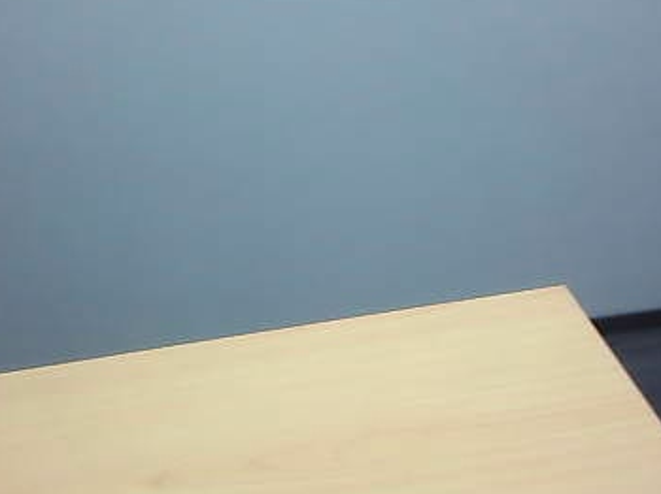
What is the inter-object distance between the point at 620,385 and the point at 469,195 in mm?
1300

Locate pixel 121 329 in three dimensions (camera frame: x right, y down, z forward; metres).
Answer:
(-0.481, 0.189, 1.972)

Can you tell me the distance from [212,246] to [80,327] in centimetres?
37.0

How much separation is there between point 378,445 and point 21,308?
1.54 m

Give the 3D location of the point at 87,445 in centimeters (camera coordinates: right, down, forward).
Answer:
(-18.5, 15.2, 65.3)

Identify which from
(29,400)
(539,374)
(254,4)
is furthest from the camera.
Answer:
(254,4)

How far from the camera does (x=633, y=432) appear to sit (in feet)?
1.89

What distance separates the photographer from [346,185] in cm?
186.3

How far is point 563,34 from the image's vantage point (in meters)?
1.78

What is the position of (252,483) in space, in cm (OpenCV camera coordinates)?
(-5.3, 16.1, 58.2)

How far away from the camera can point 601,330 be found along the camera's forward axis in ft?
6.83

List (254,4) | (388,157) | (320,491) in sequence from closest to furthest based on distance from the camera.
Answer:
(320,491) → (254,4) → (388,157)

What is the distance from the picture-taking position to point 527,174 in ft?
6.21

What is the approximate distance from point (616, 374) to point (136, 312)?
147.2 centimetres

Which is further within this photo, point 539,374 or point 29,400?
point 29,400

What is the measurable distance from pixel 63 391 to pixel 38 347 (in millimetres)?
1342

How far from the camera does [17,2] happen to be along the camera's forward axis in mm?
1660

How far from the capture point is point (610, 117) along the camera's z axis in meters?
1.86

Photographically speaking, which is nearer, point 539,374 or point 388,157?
point 539,374

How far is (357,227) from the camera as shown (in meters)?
1.91

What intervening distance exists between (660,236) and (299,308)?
2.770 feet

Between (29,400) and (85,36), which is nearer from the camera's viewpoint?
(29,400)

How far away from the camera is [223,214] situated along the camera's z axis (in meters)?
1.87
